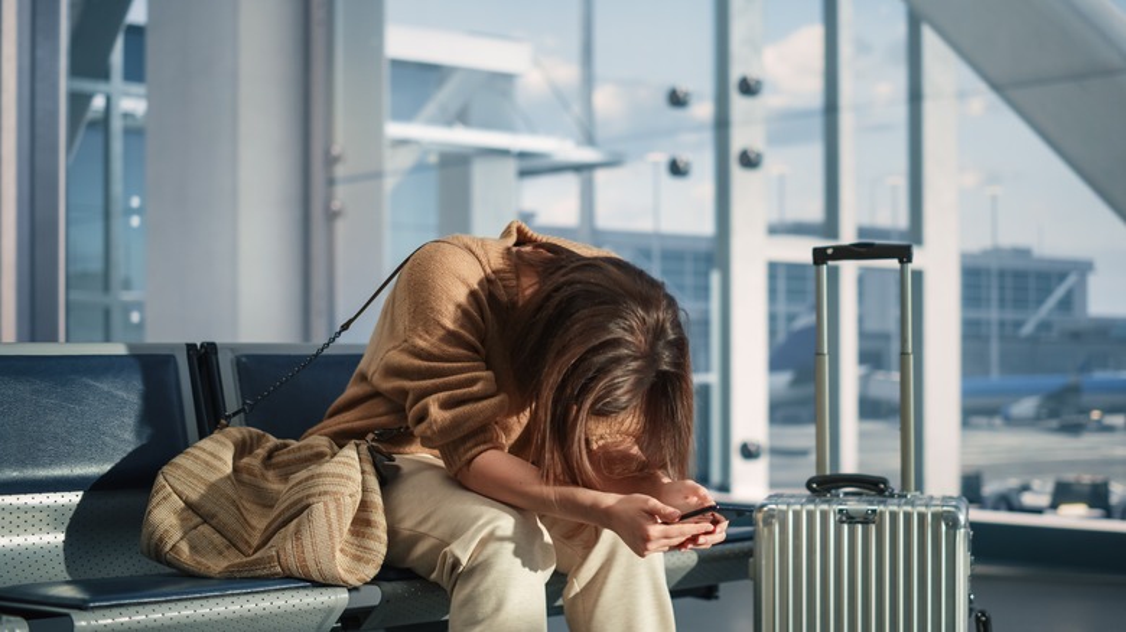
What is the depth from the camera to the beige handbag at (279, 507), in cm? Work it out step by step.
Opposite edges: (147, 504), (386, 521)
True size across the view: about 34.9 cm
Apparent size = sqrt((386 - 147)^2 + (521 - 504)^2) = 240 px
Focal length: about 1400 px
Distance from the camera = focal length * true size / apparent size = 1400 * 34.9 / 240 = 203.6 cm
